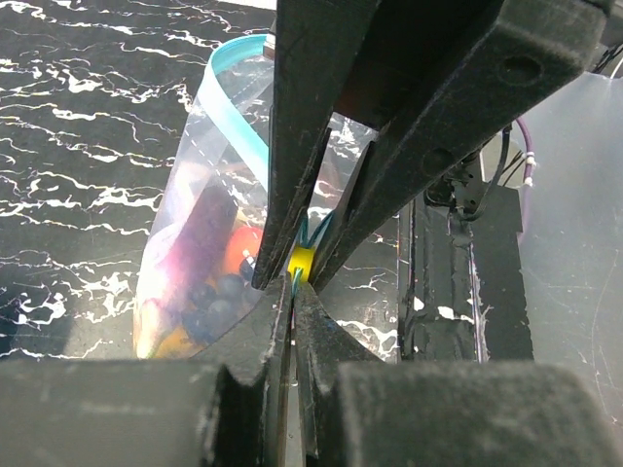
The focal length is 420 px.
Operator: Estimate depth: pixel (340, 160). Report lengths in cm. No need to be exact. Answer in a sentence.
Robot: Relative to the camera, pixel (340, 160) sits at a depth of 50 cm.
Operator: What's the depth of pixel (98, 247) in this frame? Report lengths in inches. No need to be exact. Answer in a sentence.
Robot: Pixel (98, 247) sits 16 in from the camera.
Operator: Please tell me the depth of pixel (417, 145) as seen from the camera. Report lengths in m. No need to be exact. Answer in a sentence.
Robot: From the viewpoint of this photo, pixel (417, 145) is 0.11 m away.
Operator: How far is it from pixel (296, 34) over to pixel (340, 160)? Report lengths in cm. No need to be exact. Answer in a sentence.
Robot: The straight-line distance between pixel (296, 34) and pixel (340, 160) is 41 cm.
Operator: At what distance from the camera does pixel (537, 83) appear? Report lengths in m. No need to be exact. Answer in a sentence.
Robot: Measured from the camera, pixel (537, 83) is 0.09 m away.
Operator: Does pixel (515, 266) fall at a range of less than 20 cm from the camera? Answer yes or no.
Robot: No.
